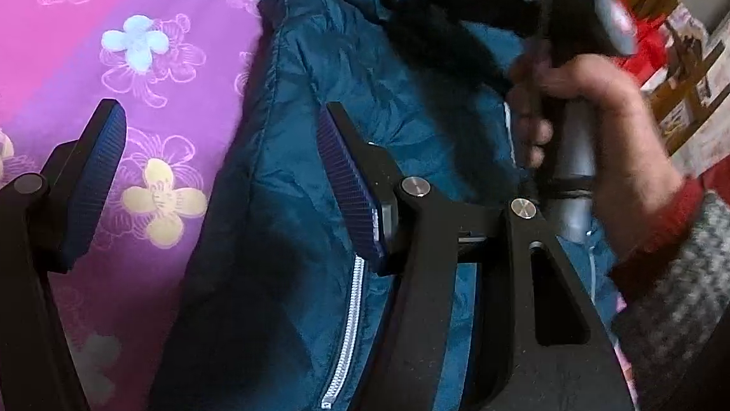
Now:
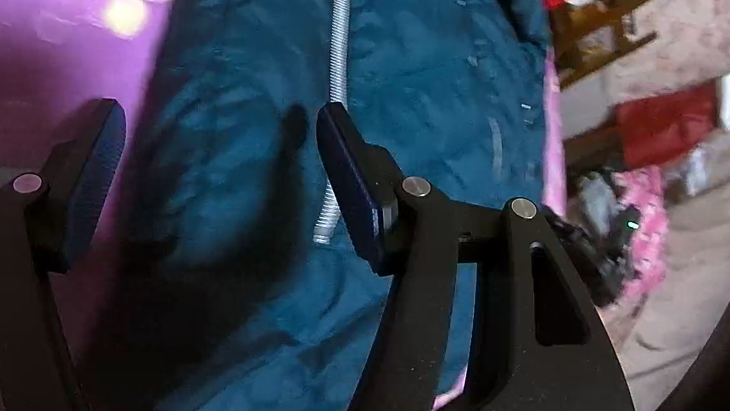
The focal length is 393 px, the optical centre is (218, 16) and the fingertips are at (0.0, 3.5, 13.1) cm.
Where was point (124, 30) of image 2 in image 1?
[163, 242]
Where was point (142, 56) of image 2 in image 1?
[176, 263]
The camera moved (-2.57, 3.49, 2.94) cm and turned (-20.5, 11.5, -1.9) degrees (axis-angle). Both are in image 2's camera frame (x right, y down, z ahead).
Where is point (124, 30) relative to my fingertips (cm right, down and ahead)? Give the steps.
Match in image 1: (163, 242)
Lens distortion: too large to triangulate
Depth by eye ≈ 13.9 cm
Right of the camera = (x - centre x) · depth / focal length = (124 - 218) · 13.9 / 393 = -3.3 cm
Down from the camera = (y - centre y) · depth / focal length = (30 - 16) · 13.9 / 393 = 0.5 cm
From the fingertips = (right, down, depth) - fingertips = (-3.3, 0.5, 13.9) - (0.0, 3.5, 13.1) = (-3.3, -3.0, 0.8) cm
Is that point where the fingertips would close? no
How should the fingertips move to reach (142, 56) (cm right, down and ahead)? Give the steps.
Match in image 1: (176, 263)
Lens distortion: too large to triangulate
Depth by eye ≈ 14.0 cm
Right of the camera = (x - centre x) · depth / focal length = (142 - 218) · 14.0 / 393 = -2.7 cm
Down from the camera = (y - centre y) · depth / focal length = (56 - 16) · 14.0 / 393 = 1.4 cm
From the fingertips = (right, down, depth) - fingertips = (-2.7, 1.4, 14.0) - (0.0, 3.5, 13.1) = (-2.7, -2.1, 0.9) cm
Is that point where the fingertips would close? maybe
